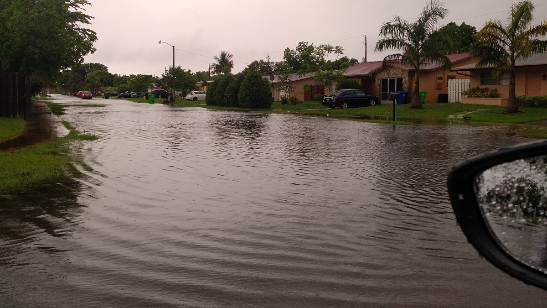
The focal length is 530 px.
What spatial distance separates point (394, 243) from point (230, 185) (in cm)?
397

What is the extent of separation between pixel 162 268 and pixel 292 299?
135 cm

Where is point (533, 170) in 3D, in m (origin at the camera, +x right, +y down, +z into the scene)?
(0.74, 0.05, 1.51)

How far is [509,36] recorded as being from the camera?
92.9ft

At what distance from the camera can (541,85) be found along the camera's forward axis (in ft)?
114

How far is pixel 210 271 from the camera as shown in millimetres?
4660

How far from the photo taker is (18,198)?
778 centimetres

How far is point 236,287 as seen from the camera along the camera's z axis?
14.0 ft

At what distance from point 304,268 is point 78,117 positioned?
28284 mm

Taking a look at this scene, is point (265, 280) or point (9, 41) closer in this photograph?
point (265, 280)

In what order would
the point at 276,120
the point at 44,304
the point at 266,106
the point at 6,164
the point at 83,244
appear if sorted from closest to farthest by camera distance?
the point at 44,304
the point at 83,244
the point at 6,164
the point at 276,120
the point at 266,106

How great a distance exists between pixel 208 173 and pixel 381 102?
38.9 m

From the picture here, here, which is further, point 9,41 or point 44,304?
point 9,41

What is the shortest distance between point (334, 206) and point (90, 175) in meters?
4.92

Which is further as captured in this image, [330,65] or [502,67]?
[330,65]

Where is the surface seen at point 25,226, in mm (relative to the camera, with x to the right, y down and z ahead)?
(-2939, 853, 6258)

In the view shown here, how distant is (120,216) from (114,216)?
7 cm

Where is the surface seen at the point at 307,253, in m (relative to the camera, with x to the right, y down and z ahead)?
(0.34, 0.97, 5.18)

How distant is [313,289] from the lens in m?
4.22

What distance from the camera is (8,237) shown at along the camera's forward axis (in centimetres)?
576

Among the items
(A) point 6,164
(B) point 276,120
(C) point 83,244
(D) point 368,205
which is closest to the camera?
(C) point 83,244

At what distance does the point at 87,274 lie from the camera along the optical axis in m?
4.57

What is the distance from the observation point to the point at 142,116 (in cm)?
3188
